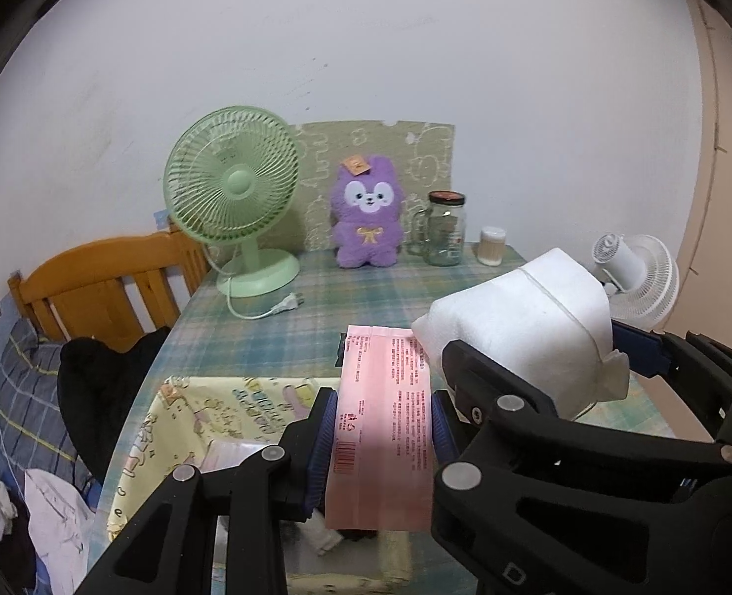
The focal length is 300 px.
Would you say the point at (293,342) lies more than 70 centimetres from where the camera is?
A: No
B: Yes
A

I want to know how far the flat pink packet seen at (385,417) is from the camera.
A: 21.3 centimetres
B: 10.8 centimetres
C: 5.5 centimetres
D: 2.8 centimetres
B

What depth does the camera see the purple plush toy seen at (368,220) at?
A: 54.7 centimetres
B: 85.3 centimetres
A

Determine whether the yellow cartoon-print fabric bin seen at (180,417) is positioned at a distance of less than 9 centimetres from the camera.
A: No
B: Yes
A

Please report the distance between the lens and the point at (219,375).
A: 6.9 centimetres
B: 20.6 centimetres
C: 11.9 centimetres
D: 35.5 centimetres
D

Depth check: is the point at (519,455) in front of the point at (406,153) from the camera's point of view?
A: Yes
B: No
A

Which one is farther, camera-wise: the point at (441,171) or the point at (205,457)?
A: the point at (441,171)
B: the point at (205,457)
A

